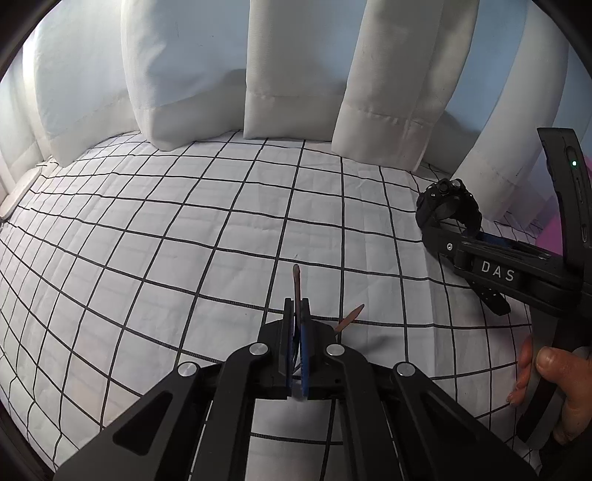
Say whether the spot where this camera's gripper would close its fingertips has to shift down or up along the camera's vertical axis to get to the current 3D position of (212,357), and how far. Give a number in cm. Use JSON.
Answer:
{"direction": "down", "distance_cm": 2.9}

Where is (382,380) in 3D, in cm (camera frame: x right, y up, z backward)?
(3.1, -4.7, -6.6)

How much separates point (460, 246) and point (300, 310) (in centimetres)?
10.1

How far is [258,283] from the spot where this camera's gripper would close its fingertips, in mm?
31

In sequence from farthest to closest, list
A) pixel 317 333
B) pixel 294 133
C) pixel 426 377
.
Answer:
pixel 294 133 > pixel 317 333 > pixel 426 377

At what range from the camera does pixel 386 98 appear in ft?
0.57

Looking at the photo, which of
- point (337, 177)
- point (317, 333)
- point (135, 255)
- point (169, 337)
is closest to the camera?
point (317, 333)

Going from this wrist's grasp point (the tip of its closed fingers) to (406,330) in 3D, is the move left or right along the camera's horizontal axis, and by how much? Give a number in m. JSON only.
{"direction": "right", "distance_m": 0.076}

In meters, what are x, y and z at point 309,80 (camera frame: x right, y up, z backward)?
(0.015, 0.180, -0.197)

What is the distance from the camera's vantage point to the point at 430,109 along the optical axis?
175 mm

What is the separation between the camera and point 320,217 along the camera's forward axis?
18.8cm

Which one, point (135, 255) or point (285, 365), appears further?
point (135, 255)

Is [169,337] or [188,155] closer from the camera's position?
[169,337]

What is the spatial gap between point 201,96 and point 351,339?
0.958 feet

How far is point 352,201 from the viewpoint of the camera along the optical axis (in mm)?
204

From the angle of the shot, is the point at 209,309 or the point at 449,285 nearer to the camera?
the point at 209,309

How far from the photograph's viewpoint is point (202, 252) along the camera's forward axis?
157 millimetres

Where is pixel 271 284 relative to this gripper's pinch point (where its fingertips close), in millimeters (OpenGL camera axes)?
(-16, 10, -17)

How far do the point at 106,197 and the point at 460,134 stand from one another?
457mm

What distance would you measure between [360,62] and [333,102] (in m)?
0.07

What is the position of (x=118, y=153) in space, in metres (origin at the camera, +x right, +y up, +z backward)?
(-0.259, 0.137, -0.235)

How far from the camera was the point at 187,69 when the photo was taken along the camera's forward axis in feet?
0.56

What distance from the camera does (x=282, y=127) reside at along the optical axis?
0.811ft

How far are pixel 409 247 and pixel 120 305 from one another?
23.3 cm

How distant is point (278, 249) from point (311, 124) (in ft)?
0.57

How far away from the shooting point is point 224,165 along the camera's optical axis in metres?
0.22

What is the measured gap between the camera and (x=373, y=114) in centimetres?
19.3
